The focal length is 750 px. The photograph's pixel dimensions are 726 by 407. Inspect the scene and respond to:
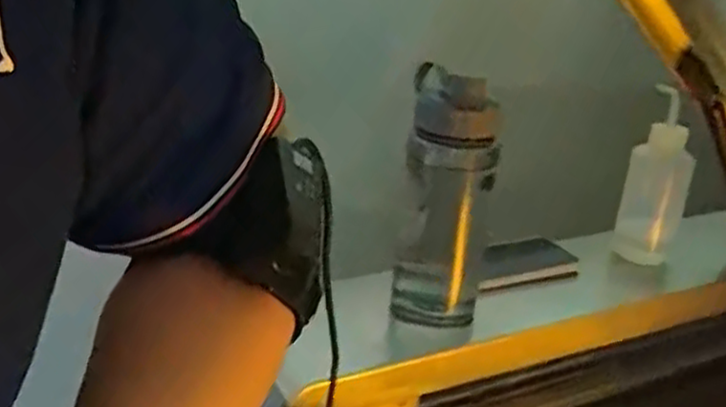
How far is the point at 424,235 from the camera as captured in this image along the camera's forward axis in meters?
0.731

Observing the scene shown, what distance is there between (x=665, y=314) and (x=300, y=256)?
600 mm

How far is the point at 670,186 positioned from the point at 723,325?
0.598 ft

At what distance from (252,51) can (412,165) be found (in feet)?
1.261

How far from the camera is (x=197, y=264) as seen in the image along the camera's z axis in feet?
1.059

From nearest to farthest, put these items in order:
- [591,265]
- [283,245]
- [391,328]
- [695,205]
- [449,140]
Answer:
1. [283,245]
2. [449,140]
3. [391,328]
4. [591,265]
5. [695,205]

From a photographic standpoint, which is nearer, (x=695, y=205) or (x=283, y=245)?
(x=283, y=245)

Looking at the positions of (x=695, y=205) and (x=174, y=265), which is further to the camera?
(x=695, y=205)

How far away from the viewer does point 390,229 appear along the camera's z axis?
77.3 centimetres

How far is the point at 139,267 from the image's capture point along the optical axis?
1.061 feet

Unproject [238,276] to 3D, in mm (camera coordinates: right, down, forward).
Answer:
(-53, 31, 322)

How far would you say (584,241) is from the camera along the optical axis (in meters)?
0.881

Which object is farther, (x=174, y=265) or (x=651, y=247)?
(x=651, y=247)

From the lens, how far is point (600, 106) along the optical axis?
0.767 metres

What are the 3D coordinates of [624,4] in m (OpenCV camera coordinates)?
(0.212, -0.162, 0.606)

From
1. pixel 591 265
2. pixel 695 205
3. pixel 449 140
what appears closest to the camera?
pixel 449 140

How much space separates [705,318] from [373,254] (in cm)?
38.3

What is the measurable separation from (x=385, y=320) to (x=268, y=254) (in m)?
0.452

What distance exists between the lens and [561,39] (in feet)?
2.389

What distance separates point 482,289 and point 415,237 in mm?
108

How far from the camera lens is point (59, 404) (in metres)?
0.352

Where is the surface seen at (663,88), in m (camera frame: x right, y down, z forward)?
(0.285, -0.109, 0.708)

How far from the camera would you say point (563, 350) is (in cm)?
76.3
